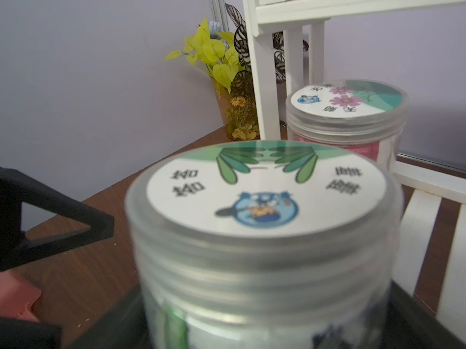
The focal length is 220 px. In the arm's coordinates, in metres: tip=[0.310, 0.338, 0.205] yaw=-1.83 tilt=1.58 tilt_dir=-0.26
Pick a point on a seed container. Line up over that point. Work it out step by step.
Seed container: at (265, 190)
Where the gripper would land: (269, 281)
Error right in the picture ≈ 0.006 m
Error up in the picture ≈ -0.008 m, ignoring height (the point only appears above the landing spot because of the viewpoint)
Picture right, in the arm's axes = (cos(yaw), sin(yaw)) = (cos(-1.83), sin(-1.83)) = (-0.256, -0.967)
Picture up, in the arm's axes = (-sin(yaw), cos(yaw)) = (0.967, -0.256)
Move = error right × picture right + error up × picture up = 0.006 × (-0.256, -0.967) + (-0.008) × (0.967, -0.256) = (-0.009, -0.004) m
New position = tip + move = (0.310, 0.338) + (-0.009, -0.004) = (0.301, 0.334) m
Length of the move = √((-0.009)² + (-0.004)²) = 0.010 m
Already lined up (within 0.02 m)? 0.010 < 0.02, so yes
